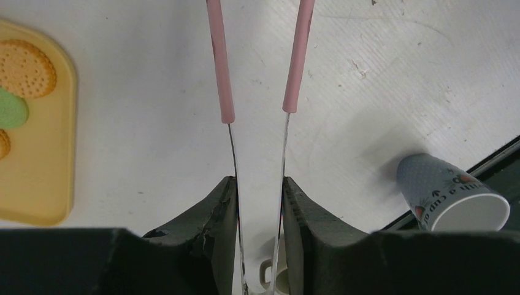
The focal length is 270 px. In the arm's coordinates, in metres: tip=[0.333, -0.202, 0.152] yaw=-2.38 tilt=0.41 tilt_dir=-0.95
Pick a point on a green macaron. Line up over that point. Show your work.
Green macaron: pixel (13, 106)
Spot straight below the gripper: (255, 108)
Offset right in the image ~ -0.219 m
Offset up in the image ~ 0.011 m
Image right, in the arm's axes = (cos(yaw), sin(yaw)) = (cos(-2.38), sin(-2.38)) = (-0.724, -0.690)
Image up, in the arm's axes = (-sin(yaw), cos(yaw)) = (0.690, -0.724)
Move = offset right * image right + offset up * image up = -0.219 * (-0.724, -0.690) + 0.011 * (0.690, -0.724) = (0.166, 0.143) m
Target = tip + move = (0.333, -0.202) + (0.166, 0.143) = (0.499, -0.059) m
Length of the move = sqrt(0.166**2 + 0.143**2) = 0.219 m
Lined up before the move (within 0.02 m)? 0.219 >= 0.02, so no
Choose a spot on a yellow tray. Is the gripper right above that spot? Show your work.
Yellow tray: pixel (37, 166)
Spot straight below the gripper: (255, 108)
Offset right in the image ~ -0.233 m
Offset up in the image ~ -0.057 m
Image right, in the arm's axes = (cos(yaw), sin(yaw)) = (cos(-2.38), sin(-2.38)) = (-0.724, -0.690)
Image up, in the arm's axes = (-sin(yaw), cos(yaw)) = (0.690, -0.724)
Move = offset right * image right + offset up * image up = -0.233 * (-0.724, -0.690) + (-0.057) * (0.690, -0.724) = (0.129, 0.202) m
Target = tip + move = (0.333, -0.202) + (0.129, 0.202) = (0.462, 0.000) m
Length of the move = sqrt(0.129**2 + 0.202**2) = 0.240 m
Lined up (within 0.02 m)? 0.240 >= 0.02, so no
